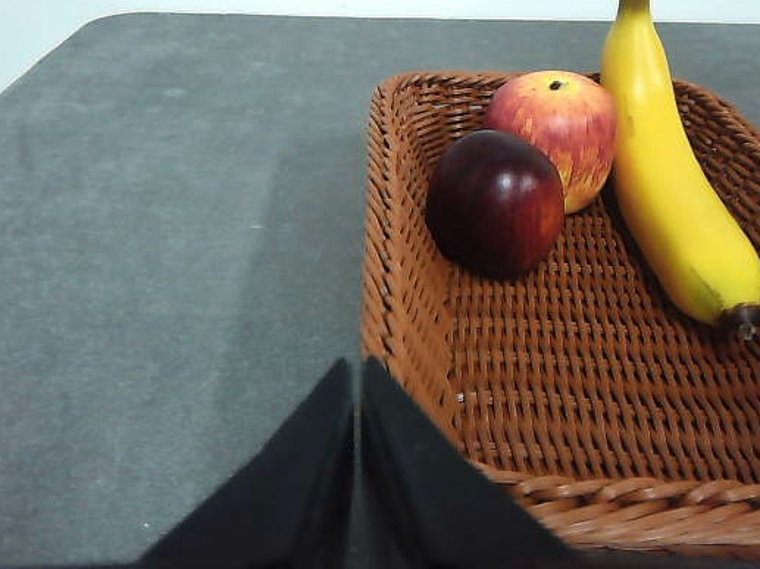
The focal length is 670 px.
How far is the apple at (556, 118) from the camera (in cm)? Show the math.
Actual size: about 6.9 cm
Opposite edges: (519, 77), (608, 175)
Apparent size = sqrt((608 - 519)^2 + (175 - 77)^2) = 132 px
Distance = focal length * actual size / apparent size = 670 * 6.9 / 132 = 35.0 cm
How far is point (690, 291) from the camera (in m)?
0.279
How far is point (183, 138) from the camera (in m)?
0.461
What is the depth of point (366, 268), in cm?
24.2
